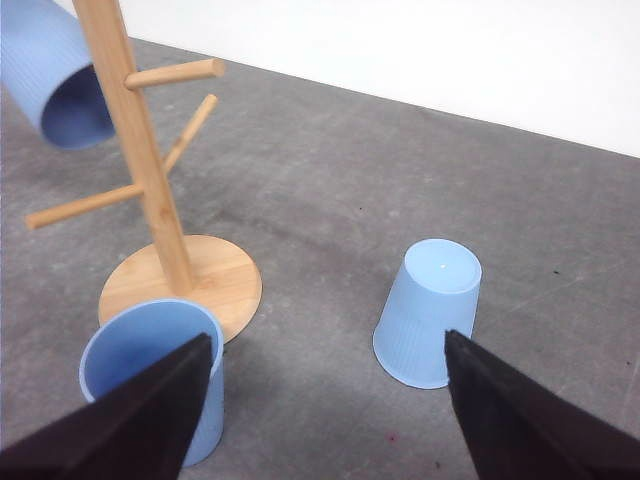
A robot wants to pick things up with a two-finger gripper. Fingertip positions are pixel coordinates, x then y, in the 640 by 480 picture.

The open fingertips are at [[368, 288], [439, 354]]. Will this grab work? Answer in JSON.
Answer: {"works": false, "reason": "slips"}

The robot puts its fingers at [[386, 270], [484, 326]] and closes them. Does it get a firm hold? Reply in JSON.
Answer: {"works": true}

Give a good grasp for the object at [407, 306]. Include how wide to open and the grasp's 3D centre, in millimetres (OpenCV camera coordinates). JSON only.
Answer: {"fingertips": [[381, 282], [488, 315]], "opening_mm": 84, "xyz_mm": [81, 46, 349]}

